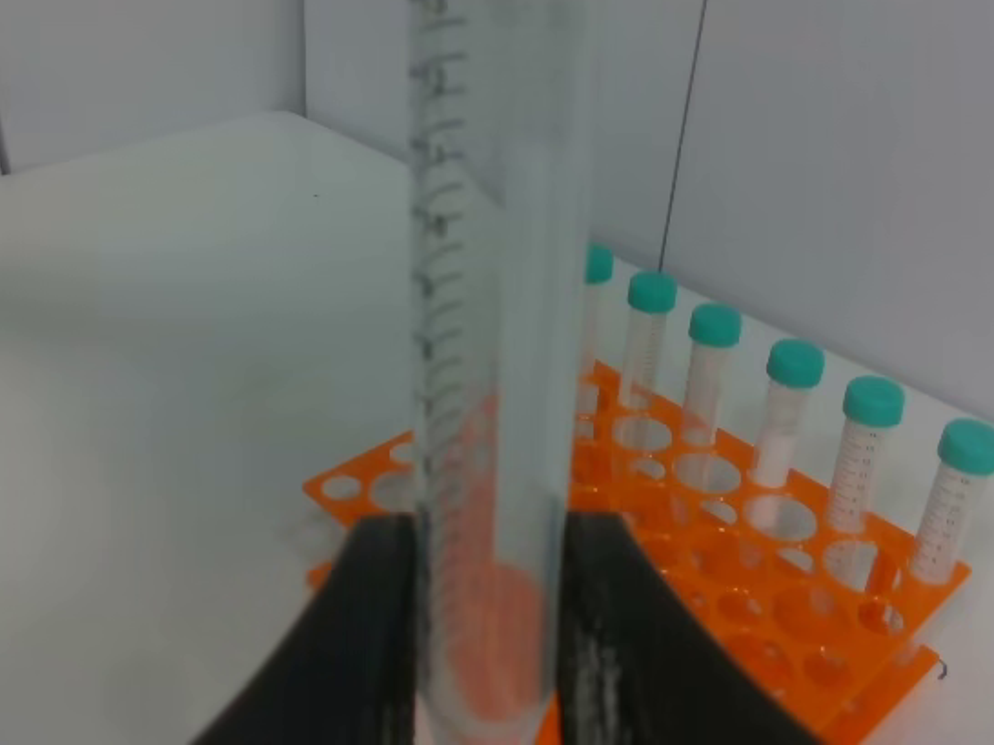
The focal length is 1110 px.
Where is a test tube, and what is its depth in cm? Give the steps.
Pixel: (971, 449)
Edge pixels: (926, 583), (980, 421)
Apparent size = √((980 − 926)² + (583 − 421)²) = 171 px
Actual size ≈ 7.1 cm
Distance = focal length × actual size ÷ apparent size = 1110 × 7.1 ÷ 171 = 46.1 cm
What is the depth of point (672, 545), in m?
0.472
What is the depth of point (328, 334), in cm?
69.7
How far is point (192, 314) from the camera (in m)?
0.709
